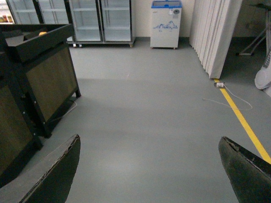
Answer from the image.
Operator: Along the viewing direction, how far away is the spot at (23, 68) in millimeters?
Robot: 1005 mm
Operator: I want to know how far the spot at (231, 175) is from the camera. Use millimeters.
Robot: 88 mm
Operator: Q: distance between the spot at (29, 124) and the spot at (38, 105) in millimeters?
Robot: 142 mm
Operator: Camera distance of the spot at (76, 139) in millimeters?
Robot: 93 mm
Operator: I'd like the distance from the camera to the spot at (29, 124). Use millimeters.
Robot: 1075 mm
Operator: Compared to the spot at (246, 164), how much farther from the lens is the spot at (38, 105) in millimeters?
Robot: 1061 mm
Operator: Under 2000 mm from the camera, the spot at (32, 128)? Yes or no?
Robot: yes
